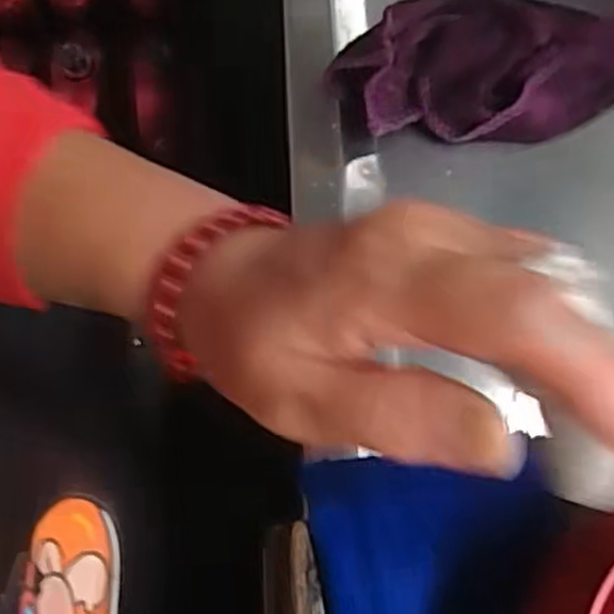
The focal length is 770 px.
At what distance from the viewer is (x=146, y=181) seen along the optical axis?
267 mm

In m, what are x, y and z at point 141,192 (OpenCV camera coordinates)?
(-0.057, -0.039, 0.264)

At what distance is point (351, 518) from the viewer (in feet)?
0.874

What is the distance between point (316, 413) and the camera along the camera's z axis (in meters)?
0.192

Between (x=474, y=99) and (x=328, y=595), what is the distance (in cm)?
24.0

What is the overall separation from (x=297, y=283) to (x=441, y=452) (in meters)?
0.055

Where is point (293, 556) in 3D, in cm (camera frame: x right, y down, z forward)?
(-0.5, 8.9, 26.7)

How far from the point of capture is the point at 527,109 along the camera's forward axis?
381 mm

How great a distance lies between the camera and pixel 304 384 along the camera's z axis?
0.192 meters

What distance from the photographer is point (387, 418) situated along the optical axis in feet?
0.599

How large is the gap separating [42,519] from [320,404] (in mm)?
129

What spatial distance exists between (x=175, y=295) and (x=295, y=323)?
0.183 feet

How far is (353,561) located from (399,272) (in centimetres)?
12.7

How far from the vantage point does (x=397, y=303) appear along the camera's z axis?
0.586 ft

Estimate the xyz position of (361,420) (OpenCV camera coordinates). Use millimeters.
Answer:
(13, 28, 185)

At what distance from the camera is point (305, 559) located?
0.266 m

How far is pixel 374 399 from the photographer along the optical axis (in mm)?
183
